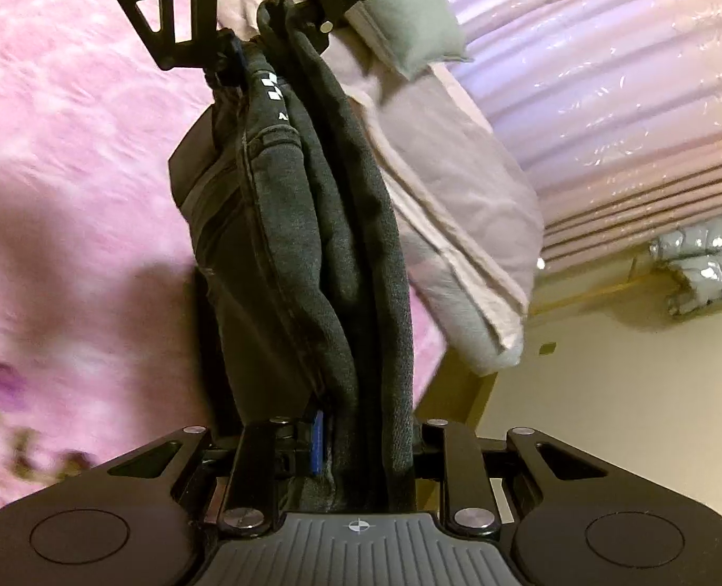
Question: Camera-to-pillow @ x=412, y=15 range? No need to be exact.
Answer: ~25 inches

Question: Camera-to-spot at x=54, y=367 range? No need to be exact.
Answer: ~13 inches

Question: Camera-to-pink bed @ x=44, y=156 range? No need to be exact.
Answer: ~14 inches

Question: Camera-to-spot at x=672, y=471 range? No need to be exact.
Answer: ~34 inches

Question: Camera-to-spot at x=504, y=319 range? No need to be exact.
Answer: ~33 inches

Question: Camera-to-spot at x=592, y=392 range? No need to be exact.
Answer: ~56 inches

Question: What's farther from the viewpoint: the spot at x=652, y=178 or the spot at x=97, y=446?
Answer: the spot at x=652, y=178

Question: I need to know if the spot at x=190, y=117 is closer than 10 inches to the camera.
Answer: no

